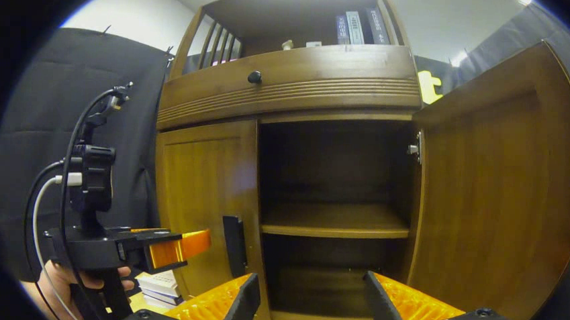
Comparing how far the spot at pixel (351,188) and the spot at pixel (440,69) are from the camera, the nearer is the spot at pixel (351,188).
The distance from the camera to the spot at pixel (356,109) is 13 in.
From the viewpoint of this photo, the spot at pixel (297,158) is 26 in away.
